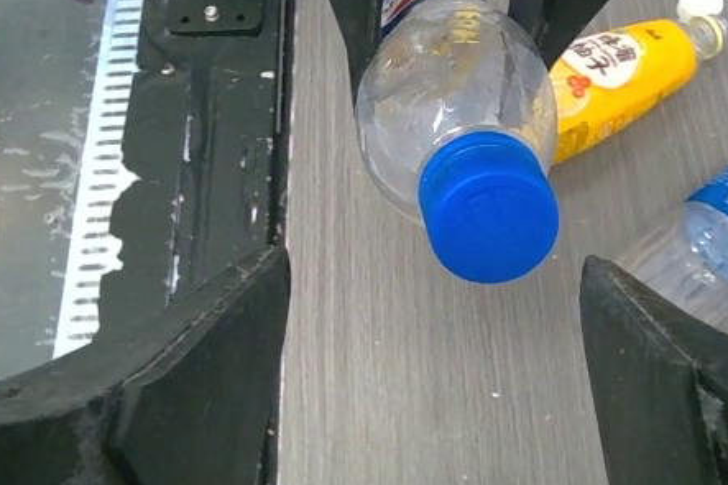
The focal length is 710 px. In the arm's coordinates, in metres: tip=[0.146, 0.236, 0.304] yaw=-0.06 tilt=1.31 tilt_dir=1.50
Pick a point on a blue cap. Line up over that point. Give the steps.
Blue cap: pixel (485, 196)
Spot straight below the gripper: (420, 426)
Offset right in the image ≈ 0.012 m
Offset up in the image ≈ 0.017 m
Image right, in the arm's axes = (cos(yaw), sin(yaw)) = (cos(-0.06), sin(-0.06)) = (0.998, -0.060)
Image up, in the arm's axes = (-sin(yaw), cos(yaw)) = (0.060, 0.998)
Move = offset right × image right + offset up × image up = 0.012 × (0.998, -0.060) + 0.017 × (0.060, 0.998) = (0.013, 0.016) m
New position = tip + move = (0.146, 0.236) + (0.013, 0.016) = (0.159, 0.252) m
Distance to move = √(0.013² + 0.016²) = 0.021 m
Lined up already (within 0.02 m)? 0.021 ≥ 0.02, so no
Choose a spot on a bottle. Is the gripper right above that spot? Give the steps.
Bottle: pixel (457, 101)
Spot straight below the gripper: (420, 426)
Offset right in the image ≈ 0.006 m
Offset up in the image ≈ 0.047 m
Image right, in the arm's axes = (cos(yaw), sin(yaw)) = (cos(-0.06), sin(-0.06)) = (0.998, -0.060)
Image up, in the arm's axes = (-sin(yaw), cos(yaw)) = (0.060, 0.998)
Move = offset right × image right + offset up × image up = 0.006 × (0.998, -0.060) + 0.047 × (0.060, 0.998) = (0.009, 0.047) m
New position = tip + move = (0.146, 0.236) + (0.009, 0.047) = (0.155, 0.283) m
Distance to move = √(0.009² + 0.047²) = 0.048 m
Lined up (within 0.02 m)? 0.048 ≥ 0.02, so no
